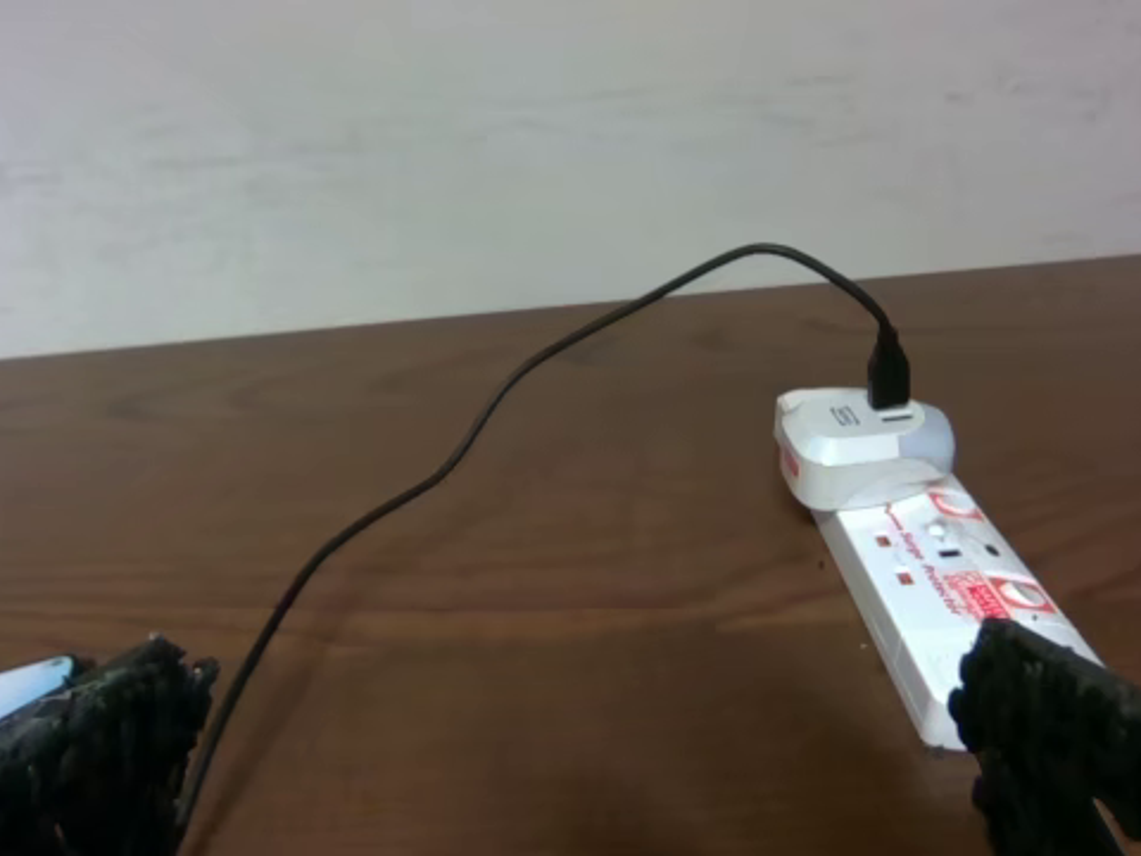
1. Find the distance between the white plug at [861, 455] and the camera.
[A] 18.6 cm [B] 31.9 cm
B
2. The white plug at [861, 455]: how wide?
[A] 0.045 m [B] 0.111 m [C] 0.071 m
C
